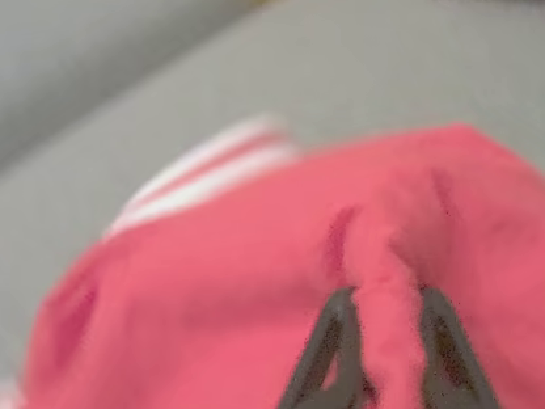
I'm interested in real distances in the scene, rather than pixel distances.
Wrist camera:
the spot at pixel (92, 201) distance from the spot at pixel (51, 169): 47 mm
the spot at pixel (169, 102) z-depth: 343 mm
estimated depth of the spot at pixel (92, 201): 277 mm
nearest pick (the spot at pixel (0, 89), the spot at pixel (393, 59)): the spot at pixel (393, 59)
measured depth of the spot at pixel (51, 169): 313 mm
